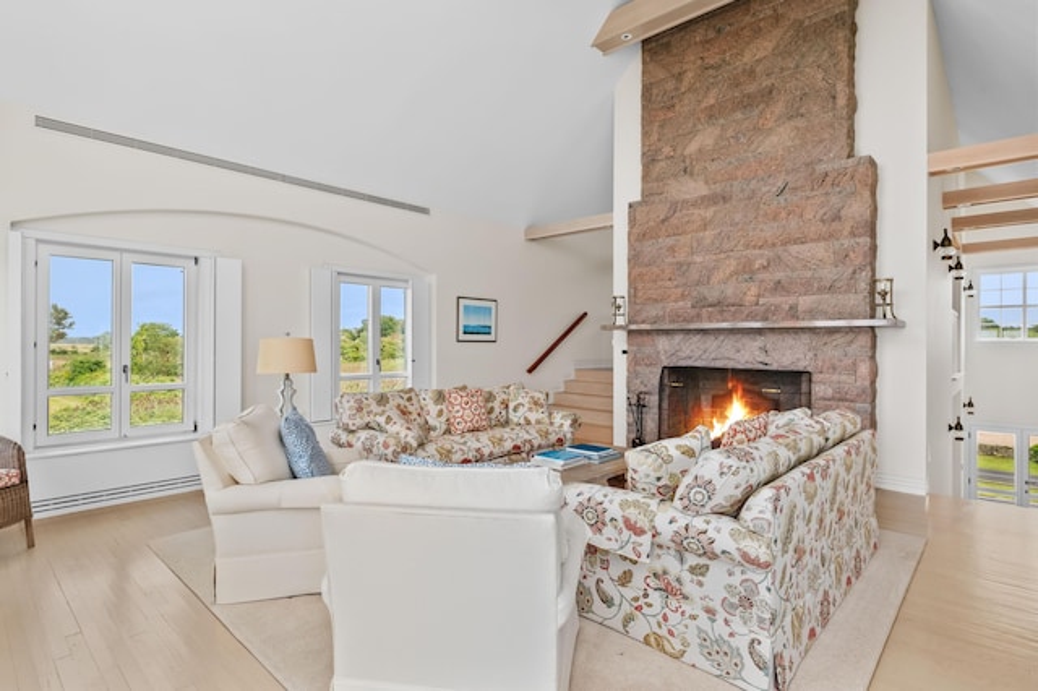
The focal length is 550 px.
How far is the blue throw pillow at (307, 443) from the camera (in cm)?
294.6
